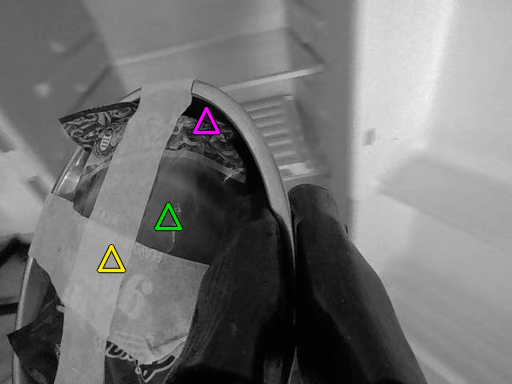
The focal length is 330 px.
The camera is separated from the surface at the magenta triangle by 11.0 cm.
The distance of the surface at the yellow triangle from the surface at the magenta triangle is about 5.7 cm.
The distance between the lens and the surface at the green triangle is 10.4 cm.
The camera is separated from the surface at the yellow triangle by 10.9 cm.
